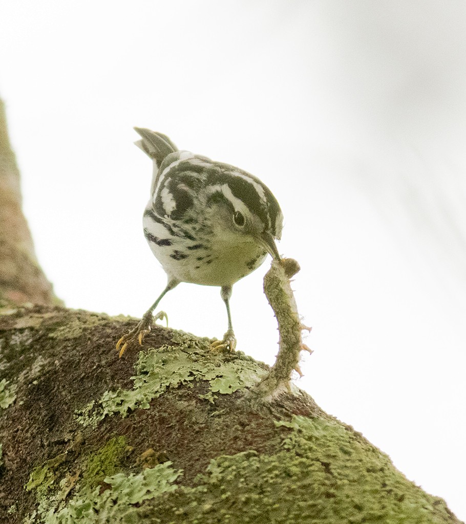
The true width of the bird @ (203, 226) is 1.9 inches.
From where the picture was taken, the bird @ (203, 226) is about 11.3 inches away.
